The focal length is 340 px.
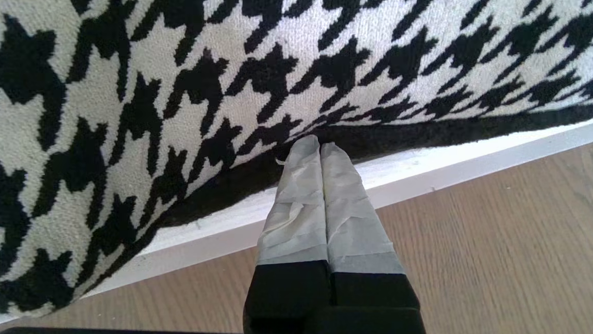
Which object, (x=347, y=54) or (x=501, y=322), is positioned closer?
(x=347, y=54)

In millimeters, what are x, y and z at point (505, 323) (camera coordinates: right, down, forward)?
(172, 129, 280)

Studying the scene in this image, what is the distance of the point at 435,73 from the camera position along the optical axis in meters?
0.125

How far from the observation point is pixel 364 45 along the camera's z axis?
0.107 meters

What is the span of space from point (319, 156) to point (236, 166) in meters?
0.035

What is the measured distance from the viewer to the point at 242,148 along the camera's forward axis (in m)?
0.126

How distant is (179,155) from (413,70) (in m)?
0.088

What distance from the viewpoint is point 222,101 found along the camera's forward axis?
111 millimetres

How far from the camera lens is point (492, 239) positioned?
11.22 inches

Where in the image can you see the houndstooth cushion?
[212,76]

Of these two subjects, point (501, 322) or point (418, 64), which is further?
point (501, 322)

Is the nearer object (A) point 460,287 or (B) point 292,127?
(B) point 292,127

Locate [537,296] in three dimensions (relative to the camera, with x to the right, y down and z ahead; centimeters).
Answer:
(20.4, 10.9, 28.9)

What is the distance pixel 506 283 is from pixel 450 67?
239 mm

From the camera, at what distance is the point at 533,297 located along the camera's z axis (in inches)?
11.34

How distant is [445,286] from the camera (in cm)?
27.2

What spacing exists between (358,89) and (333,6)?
0.107 ft

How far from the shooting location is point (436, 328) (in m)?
0.266
